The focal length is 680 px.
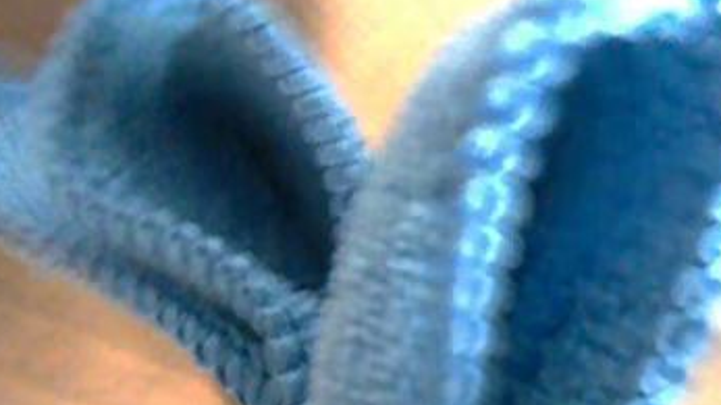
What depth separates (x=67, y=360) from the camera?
16.5cm

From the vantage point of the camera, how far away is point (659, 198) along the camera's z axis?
0.069 m

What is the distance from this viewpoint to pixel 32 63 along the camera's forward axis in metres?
0.160

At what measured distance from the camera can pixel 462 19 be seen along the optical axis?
0.975 feet

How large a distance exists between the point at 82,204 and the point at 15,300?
0.040 metres

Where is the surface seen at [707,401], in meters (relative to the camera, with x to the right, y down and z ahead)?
(0.409, 0.234, 0.731)

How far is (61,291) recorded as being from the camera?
0.164 metres

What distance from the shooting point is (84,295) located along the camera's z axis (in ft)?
0.551

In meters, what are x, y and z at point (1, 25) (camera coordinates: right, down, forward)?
(-0.074, -0.036, 0.156)

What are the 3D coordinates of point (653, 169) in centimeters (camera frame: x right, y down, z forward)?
(3.1, -0.4, 6.9)

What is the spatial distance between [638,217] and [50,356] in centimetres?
14.0

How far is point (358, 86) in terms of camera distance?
9.64 inches

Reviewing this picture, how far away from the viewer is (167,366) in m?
0.184

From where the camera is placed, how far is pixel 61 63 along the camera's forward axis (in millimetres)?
148
